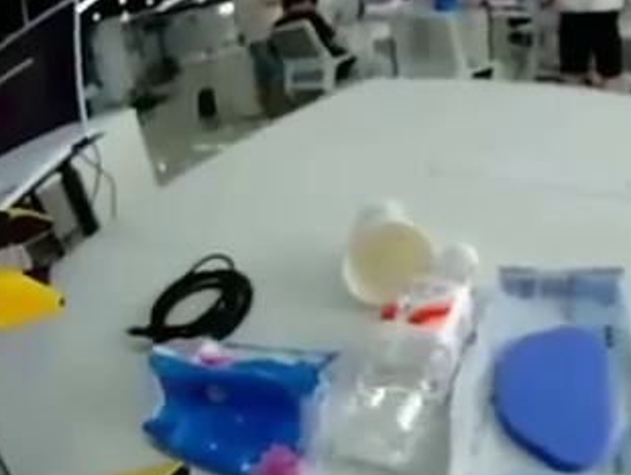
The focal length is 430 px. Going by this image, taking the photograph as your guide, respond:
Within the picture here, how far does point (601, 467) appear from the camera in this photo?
16.5 cm

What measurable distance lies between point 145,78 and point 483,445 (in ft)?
16.841

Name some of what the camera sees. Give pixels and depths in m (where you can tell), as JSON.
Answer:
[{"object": "crumpled clear cup", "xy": [397, 388]}, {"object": "blue tissue pack", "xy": [235, 408], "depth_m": 0.256}, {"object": "red band", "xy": [424, 314]}, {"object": "blue lid", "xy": [556, 408], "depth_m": 0.203}, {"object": "coiled black cable", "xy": [194, 300]}]

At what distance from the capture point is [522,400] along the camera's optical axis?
0.214 meters

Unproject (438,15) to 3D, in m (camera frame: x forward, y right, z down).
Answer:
(2.086, 0.599, -1.235)

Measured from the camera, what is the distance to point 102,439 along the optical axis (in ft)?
0.910

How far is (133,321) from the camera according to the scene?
1.316 ft

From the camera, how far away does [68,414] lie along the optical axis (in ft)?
1.008

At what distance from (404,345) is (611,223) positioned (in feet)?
0.954

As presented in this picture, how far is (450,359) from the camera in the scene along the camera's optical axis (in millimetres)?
235

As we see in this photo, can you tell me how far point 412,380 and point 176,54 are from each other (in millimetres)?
5090

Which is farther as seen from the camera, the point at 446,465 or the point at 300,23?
the point at 300,23

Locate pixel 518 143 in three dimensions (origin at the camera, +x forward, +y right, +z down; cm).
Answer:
(58.7, 29.5, -14.7)

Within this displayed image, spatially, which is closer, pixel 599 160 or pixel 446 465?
pixel 446 465

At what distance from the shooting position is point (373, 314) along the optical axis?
33.2 centimetres

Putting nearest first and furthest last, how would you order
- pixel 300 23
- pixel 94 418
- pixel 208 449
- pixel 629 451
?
pixel 629 451
pixel 208 449
pixel 94 418
pixel 300 23

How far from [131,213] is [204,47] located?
4.427 m

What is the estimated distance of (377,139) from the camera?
69.7 centimetres
